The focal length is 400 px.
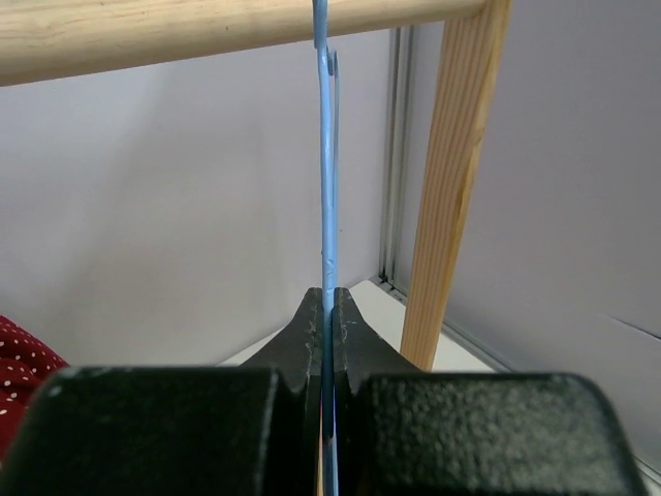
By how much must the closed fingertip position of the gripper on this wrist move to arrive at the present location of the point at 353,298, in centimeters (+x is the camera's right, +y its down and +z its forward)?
(4.3, 8.0, 69.1)

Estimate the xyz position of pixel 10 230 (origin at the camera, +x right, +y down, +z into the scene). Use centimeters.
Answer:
(-34.3, -2.1, 42.3)

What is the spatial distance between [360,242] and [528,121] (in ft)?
1.262

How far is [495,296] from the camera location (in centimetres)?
71.0

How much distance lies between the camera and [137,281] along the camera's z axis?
0.545 m

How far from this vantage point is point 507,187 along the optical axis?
610 millimetres

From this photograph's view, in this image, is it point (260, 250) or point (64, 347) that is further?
point (260, 250)

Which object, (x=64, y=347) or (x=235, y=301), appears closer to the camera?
(x=64, y=347)

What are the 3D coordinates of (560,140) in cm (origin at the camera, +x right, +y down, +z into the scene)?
(29.6, -14.6, 52.4)

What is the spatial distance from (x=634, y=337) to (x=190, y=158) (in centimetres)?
64.4

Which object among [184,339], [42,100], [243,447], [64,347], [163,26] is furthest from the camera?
[184,339]

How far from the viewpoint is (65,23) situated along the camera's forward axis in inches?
5.80

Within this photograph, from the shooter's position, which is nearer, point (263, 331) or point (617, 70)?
point (617, 70)

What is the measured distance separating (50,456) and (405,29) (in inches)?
27.83

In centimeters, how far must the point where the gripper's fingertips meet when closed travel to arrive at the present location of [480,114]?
24.1

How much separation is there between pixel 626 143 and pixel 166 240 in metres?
0.585

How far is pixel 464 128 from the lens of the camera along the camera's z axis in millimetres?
331

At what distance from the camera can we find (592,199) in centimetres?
52.3

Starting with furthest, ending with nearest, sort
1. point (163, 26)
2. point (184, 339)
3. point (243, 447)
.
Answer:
point (184, 339), point (163, 26), point (243, 447)

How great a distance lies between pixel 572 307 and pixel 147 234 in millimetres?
618

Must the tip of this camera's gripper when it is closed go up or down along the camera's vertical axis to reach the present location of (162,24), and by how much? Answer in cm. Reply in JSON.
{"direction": "up", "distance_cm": 11.4}

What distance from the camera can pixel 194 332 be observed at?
2.126 ft

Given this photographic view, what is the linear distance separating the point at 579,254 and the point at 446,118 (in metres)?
0.356

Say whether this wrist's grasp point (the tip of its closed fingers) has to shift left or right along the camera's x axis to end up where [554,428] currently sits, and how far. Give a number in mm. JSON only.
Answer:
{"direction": "right", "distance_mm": 19}

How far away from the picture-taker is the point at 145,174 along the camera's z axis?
48.7 centimetres

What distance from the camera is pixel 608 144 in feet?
1.585

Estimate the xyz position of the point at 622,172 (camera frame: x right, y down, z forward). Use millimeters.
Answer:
(349, -96, 484)
